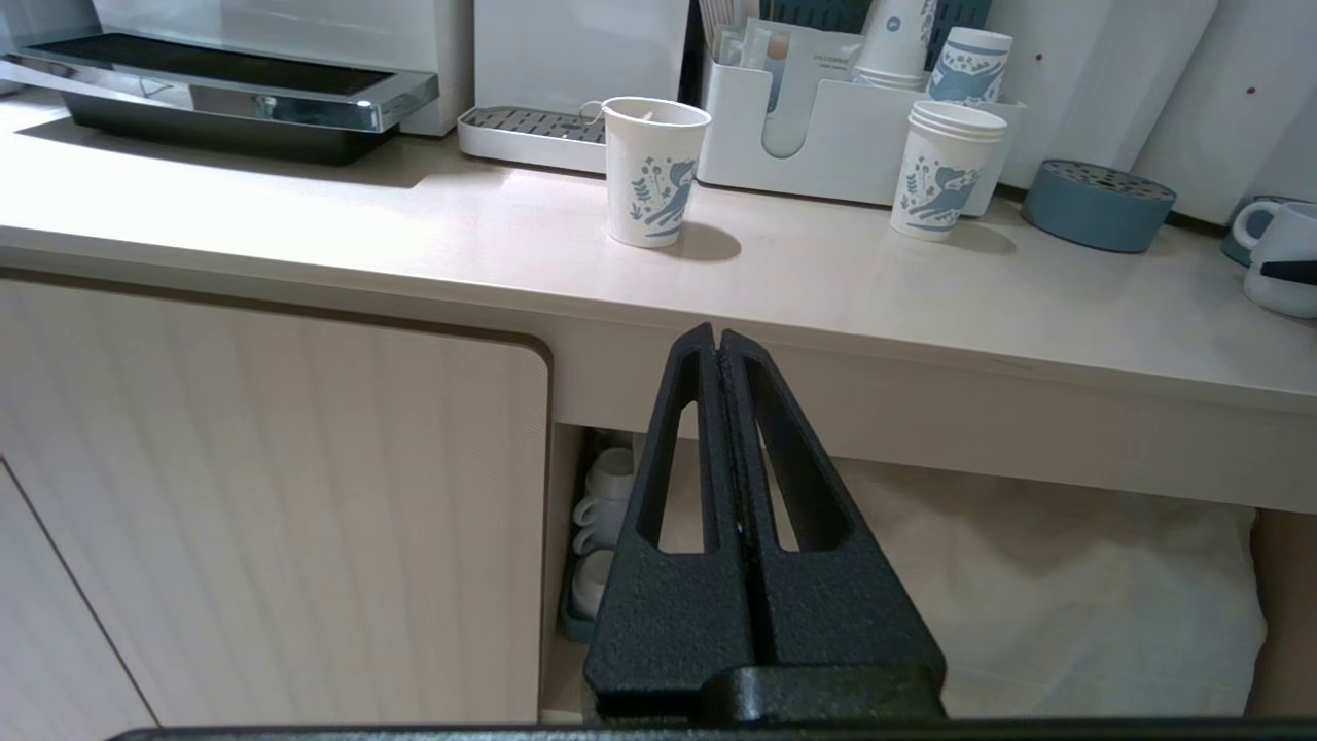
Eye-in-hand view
| width across the paper cup @ column 655, row 127 | 60 mm |
| physical length of the paper cup @ column 655, row 127 | 108 mm |
